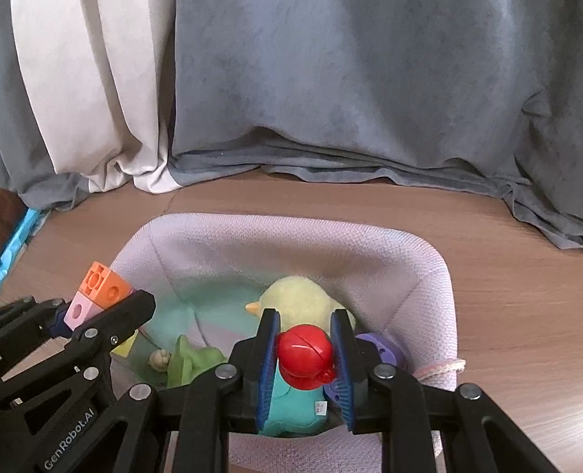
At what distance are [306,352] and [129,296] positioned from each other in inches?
3.95

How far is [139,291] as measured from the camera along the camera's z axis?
0.452 ft

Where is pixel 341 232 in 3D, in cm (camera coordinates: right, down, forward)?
(3.2, -0.3, 17.8)

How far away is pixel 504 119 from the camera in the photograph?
0.802ft

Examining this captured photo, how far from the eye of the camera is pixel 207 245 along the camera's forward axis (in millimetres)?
208

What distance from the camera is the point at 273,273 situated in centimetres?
21.4

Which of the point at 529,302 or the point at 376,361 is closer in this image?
the point at 376,361

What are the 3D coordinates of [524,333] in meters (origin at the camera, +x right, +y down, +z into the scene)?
(0.240, 0.100, 0.208)

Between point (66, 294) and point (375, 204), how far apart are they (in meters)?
0.47

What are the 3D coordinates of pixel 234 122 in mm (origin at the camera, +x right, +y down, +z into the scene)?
(-73, -144, 336)

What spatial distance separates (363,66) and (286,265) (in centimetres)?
26.4

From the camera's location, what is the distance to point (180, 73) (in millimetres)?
281

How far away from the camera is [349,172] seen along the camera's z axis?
0.40 meters

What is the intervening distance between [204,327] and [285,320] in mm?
125

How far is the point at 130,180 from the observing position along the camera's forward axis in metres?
0.49

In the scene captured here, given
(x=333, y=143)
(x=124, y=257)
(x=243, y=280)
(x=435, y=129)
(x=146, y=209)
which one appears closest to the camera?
(x=124, y=257)

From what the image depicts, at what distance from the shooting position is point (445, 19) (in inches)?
7.53

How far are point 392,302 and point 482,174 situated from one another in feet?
1.03

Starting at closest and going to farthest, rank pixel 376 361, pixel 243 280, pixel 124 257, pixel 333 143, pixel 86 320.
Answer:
pixel 376 361 → pixel 86 320 → pixel 124 257 → pixel 243 280 → pixel 333 143

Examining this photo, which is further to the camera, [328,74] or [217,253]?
[328,74]

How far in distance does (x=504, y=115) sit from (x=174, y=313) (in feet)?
1.36

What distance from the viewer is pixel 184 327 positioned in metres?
0.24

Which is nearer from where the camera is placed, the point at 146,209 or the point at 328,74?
the point at 328,74
